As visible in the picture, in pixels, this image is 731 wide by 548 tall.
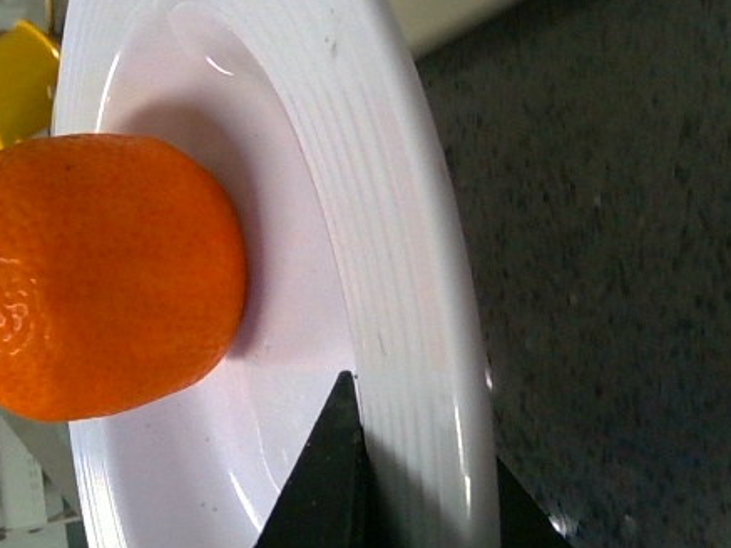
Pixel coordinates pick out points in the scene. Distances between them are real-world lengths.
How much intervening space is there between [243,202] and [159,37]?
0.149 ft

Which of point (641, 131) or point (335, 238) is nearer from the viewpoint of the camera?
point (335, 238)

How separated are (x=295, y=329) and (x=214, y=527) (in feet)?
0.252

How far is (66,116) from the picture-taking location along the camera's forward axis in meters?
0.212

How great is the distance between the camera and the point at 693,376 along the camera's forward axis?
0.152 metres

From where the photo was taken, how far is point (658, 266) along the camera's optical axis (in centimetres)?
15.6

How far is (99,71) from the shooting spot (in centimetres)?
18.3

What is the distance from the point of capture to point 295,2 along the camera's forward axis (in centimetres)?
8.2

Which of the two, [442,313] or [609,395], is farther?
[609,395]

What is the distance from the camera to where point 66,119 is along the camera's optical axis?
0.696 ft

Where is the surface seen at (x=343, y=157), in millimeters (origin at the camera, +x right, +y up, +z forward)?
(-3, 14, 78)

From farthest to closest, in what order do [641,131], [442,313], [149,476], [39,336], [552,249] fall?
[149,476] → [552,249] → [641,131] → [39,336] → [442,313]

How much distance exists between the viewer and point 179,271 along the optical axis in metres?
0.149

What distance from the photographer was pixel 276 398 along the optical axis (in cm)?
17.0

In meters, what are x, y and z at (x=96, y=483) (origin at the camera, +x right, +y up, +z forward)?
(-0.091, -0.071, 0.220)

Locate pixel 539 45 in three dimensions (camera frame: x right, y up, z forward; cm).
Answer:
(4.5, 5.9, 17.3)

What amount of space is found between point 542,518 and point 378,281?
0.101 feet

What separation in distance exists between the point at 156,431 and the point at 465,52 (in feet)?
0.498

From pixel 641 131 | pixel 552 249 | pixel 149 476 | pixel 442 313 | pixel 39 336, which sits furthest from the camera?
pixel 149 476

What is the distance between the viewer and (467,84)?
0.196 metres

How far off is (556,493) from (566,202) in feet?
0.261

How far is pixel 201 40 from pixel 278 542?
0.115 metres

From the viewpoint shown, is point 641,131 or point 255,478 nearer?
point 641,131
